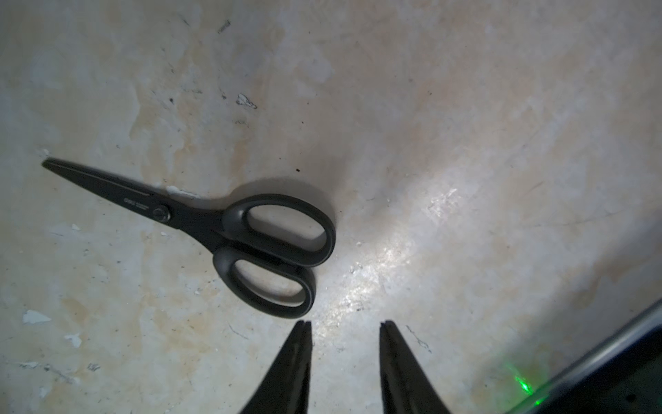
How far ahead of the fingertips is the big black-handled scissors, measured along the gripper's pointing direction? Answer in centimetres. 5.2
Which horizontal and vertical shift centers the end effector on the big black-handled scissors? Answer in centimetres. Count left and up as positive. (6.8, 1.5)
